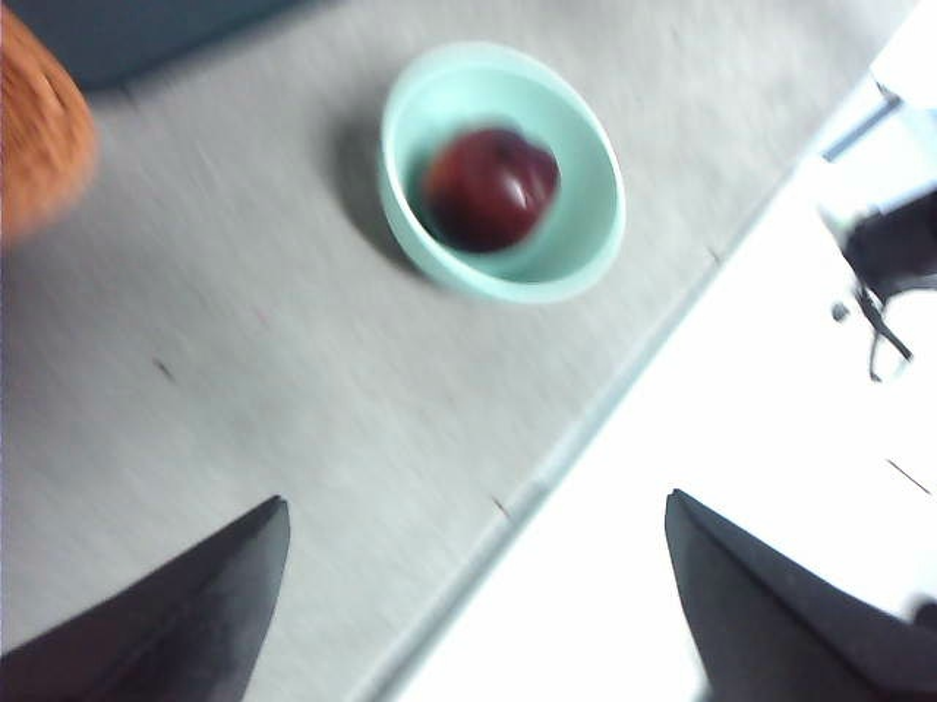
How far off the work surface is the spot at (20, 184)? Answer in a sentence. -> It's 0.063 metres up.
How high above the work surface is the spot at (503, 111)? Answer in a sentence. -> Its height is 0.026 metres.
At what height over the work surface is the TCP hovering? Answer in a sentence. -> The tips are 0.173 metres up.
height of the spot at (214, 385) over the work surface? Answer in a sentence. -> It's 0.000 metres up.
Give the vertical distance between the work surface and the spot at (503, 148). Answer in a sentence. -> It's 0.059 metres up.
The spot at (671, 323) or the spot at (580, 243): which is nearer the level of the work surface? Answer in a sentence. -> It's the spot at (671, 323).
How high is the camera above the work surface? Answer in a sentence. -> The camera is at 0.287 metres.
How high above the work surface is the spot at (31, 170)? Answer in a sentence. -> Its height is 0.063 metres.
